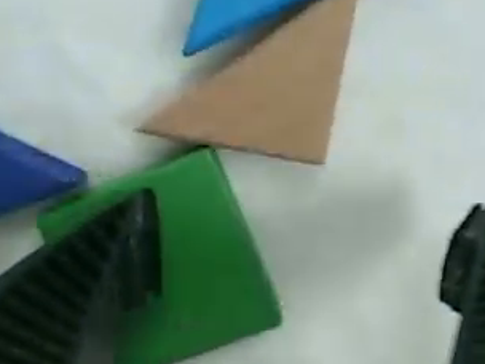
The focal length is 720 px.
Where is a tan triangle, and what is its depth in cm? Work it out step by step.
Location: (270, 104)
Endpoints: (249, 52), (324, 160)
Size in pixels = √((324 − 249)² + (160 − 52)²) = 131 px
True size ≈ 2.3 cm
Distance from the camera = focal length × true size ÷ size in pixels = 720 × 2.3 ÷ 131 = 12.6 cm
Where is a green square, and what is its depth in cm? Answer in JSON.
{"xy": [216, 300], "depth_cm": 13.0}
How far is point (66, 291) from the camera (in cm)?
9.9
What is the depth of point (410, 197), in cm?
13.3
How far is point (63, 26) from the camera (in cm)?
13.8
